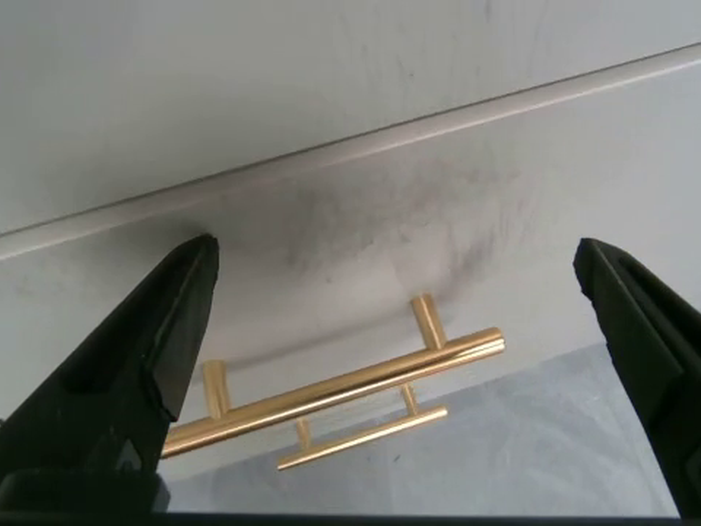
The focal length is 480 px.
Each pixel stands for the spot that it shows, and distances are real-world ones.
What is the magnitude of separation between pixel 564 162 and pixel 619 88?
0.035 meters

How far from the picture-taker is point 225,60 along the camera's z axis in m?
0.110

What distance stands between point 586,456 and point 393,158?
585mm

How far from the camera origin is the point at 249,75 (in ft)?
0.378

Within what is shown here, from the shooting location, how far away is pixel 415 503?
1.965ft

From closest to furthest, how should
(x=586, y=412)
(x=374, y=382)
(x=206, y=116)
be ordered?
(x=206, y=116) → (x=374, y=382) → (x=586, y=412)

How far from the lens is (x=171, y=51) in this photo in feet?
0.344

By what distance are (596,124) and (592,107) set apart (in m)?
0.011

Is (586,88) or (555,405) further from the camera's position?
(555,405)

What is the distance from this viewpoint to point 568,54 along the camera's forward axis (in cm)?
14.2

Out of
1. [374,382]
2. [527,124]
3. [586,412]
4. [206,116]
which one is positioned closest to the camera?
[206,116]

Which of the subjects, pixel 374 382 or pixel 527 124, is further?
pixel 374 382

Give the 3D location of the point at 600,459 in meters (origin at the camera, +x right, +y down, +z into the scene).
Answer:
(0.314, 0.246, 0.586)

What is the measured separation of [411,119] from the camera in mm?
145

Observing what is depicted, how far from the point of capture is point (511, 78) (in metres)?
0.144

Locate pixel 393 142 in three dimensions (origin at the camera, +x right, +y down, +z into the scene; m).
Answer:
(0.014, -0.038, 0.151)

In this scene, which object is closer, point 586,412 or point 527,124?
point 527,124

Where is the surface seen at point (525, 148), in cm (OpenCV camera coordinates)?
(6.5, -4.3, 17.6)

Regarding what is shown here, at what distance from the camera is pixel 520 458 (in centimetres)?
60.1

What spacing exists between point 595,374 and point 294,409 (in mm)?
558

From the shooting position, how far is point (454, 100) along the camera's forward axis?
14.4 cm

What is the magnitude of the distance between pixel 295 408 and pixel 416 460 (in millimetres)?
465
